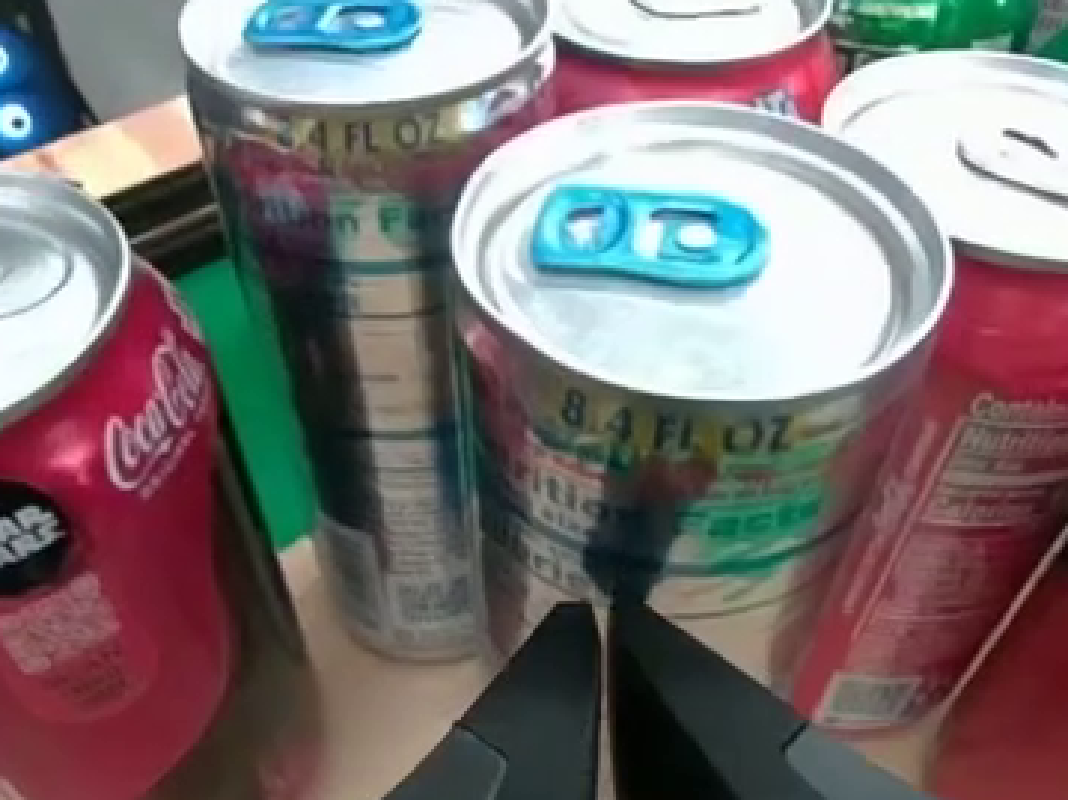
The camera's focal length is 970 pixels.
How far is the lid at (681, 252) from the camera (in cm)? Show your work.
Physical span ~ 5.2 cm
Opposite edges: (456, 252), (947, 252)
Span in the image = 947 - 456 = 491 px
Depth = focal length * physical span / span in the image = 970 * 5.2 / 491 = 10.3 cm
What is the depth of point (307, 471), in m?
0.180
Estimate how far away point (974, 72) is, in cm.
14.7
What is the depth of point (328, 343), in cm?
14.7
